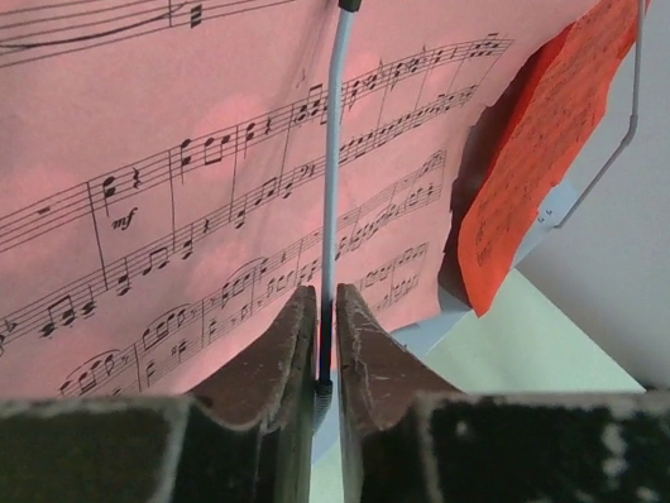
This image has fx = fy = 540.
**The paper at (57, 86), left of the hand or right of it?**
left

